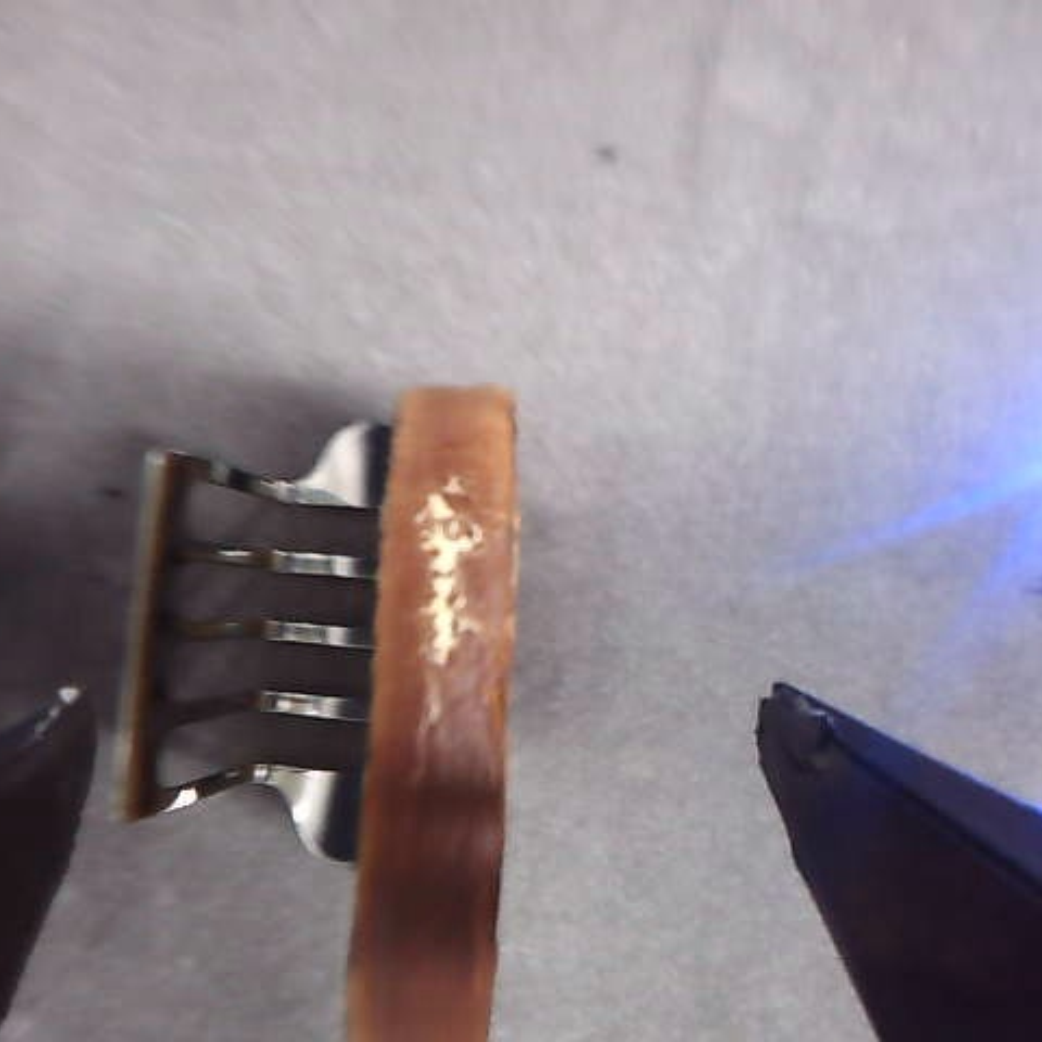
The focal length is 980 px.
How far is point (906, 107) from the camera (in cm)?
26.5
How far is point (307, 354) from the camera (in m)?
0.278
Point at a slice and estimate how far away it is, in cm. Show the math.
Position in the image: (424, 945)
Opposite edges: (373, 711), (505, 719)
Size in pixels = √((505 − 373)² + (719 − 711)²) = 132 px
Actual size ≈ 1.7 cm
Distance = focal length × actual size ÷ size in pixels = 980 × 1.7 ÷ 132 = 12.6 cm
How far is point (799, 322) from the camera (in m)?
0.264
